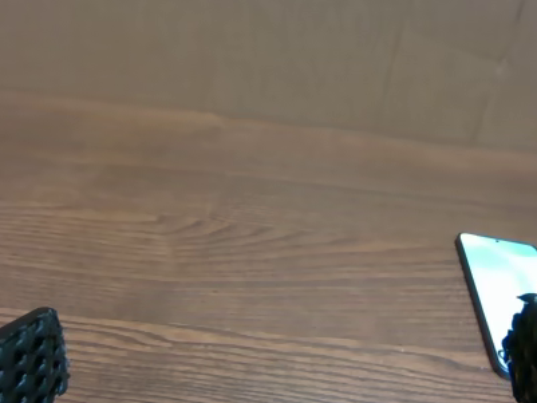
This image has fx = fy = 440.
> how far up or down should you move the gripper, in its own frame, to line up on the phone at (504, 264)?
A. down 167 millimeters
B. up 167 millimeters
A.
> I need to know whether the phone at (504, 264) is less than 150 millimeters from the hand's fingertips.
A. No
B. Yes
A.
